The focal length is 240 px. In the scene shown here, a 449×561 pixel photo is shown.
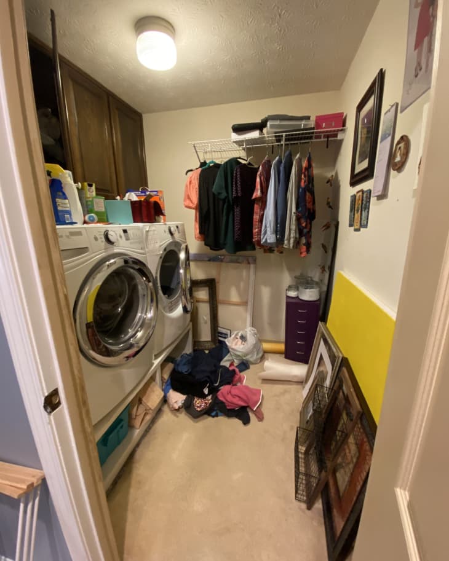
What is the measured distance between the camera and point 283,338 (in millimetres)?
2635

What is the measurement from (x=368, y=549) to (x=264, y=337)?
2.13 meters

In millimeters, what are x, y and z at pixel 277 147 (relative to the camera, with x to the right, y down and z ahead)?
(474, -1198, 2170)

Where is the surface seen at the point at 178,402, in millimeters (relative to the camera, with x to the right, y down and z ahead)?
(-335, 883, 1735)

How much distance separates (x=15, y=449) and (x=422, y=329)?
3.45 feet

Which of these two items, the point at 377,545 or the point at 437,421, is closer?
the point at 437,421

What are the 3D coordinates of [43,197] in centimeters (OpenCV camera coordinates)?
(-42, -19, 56)

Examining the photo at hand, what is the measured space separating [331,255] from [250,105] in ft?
5.09

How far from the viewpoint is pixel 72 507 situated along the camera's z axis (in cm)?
68

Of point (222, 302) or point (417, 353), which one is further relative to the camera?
point (222, 302)

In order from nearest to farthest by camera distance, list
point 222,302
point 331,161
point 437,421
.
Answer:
point 437,421, point 331,161, point 222,302

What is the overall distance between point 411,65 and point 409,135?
0.81 feet

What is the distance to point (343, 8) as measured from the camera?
1.23 meters

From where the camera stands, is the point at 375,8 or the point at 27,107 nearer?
the point at 27,107

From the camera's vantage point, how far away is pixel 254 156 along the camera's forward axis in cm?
229

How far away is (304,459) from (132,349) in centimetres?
117

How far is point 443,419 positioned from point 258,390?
163 centimetres

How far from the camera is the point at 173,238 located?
5.85 feet

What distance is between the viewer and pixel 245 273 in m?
2.52

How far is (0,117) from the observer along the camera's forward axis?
462 mm

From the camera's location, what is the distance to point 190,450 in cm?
147

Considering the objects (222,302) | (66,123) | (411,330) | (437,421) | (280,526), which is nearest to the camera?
(437,421)

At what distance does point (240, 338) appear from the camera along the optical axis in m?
2.38
